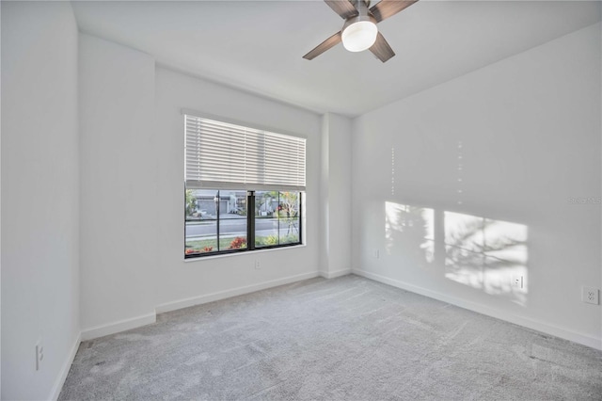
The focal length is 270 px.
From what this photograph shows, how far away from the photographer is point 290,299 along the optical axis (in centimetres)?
335

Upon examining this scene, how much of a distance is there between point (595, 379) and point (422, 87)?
3.11 meters

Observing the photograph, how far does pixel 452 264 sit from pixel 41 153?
3.84m

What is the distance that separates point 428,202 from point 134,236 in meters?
3.39

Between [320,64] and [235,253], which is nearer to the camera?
[320,64]

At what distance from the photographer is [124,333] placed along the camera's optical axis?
2.48 meters

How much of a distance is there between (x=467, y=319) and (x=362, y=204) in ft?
6.91

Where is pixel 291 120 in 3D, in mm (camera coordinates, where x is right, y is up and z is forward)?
(-149, 1215, 4086)

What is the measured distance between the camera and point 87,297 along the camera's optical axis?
7.89 ft

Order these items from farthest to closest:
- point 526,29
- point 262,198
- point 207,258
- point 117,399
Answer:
1. point 262,198
2. point 207,258
3. point 526,29
4. point 117,399

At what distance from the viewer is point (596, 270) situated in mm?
2277

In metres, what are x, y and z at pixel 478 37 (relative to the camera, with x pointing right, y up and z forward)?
(1.57, 1.45, 2.40)

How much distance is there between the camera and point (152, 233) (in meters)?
2.73

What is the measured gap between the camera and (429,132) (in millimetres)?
3484

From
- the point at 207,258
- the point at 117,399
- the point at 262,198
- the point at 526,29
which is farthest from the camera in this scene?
the point at 262,198

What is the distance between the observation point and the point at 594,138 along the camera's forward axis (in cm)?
229

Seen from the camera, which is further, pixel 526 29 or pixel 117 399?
pixel 526 29

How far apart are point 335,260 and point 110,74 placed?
3666 millimetres

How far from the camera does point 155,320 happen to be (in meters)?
2.74

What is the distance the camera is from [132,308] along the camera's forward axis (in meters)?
2.61

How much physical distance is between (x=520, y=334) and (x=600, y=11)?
2762 mm

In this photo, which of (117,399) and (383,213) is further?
(383,213)

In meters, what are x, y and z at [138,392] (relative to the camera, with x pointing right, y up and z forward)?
(-1.04, -1.24, 1.74)
